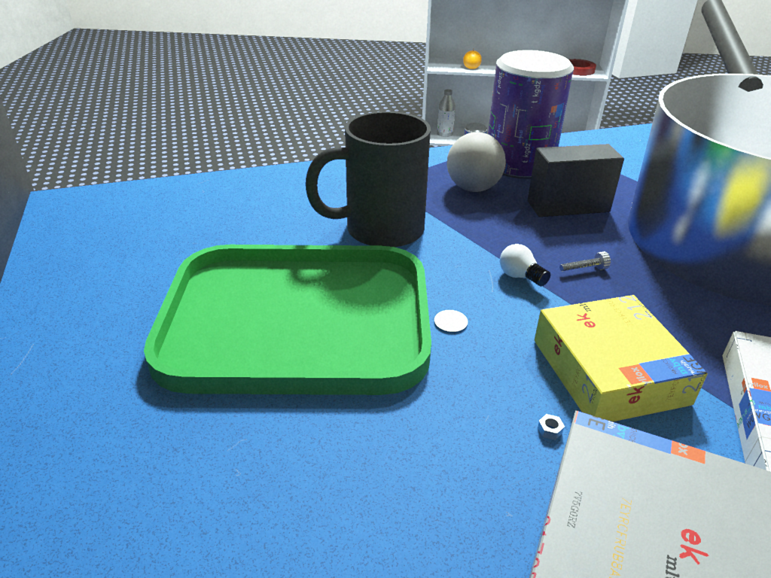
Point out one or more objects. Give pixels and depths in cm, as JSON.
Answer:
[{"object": "mug", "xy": [379, 177], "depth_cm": 50.1}, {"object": "nut", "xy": [553, 423], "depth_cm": 38.2}]

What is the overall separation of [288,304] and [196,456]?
14.3cm

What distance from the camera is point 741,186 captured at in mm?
445

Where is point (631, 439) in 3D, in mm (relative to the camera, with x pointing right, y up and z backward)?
(119, -73, -303)

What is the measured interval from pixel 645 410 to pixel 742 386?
0.205 ft

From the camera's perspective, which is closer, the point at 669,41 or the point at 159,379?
the point at 159,379

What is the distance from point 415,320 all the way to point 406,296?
0.096 feet

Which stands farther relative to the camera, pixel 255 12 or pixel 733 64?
pixel 255 12

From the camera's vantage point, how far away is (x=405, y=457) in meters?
0.364

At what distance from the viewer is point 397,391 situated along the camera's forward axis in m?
0.403

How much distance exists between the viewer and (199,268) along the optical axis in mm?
505

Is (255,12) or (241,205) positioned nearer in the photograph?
(241,205)

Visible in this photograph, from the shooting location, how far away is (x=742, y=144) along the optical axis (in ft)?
1.975

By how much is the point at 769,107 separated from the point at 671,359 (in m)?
0.332

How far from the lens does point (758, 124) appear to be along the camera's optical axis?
588mm

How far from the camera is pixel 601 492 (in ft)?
0.914

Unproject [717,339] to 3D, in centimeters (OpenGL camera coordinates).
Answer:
(23.8, -3.6, -45.0)

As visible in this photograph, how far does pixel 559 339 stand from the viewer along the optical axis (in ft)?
1.340
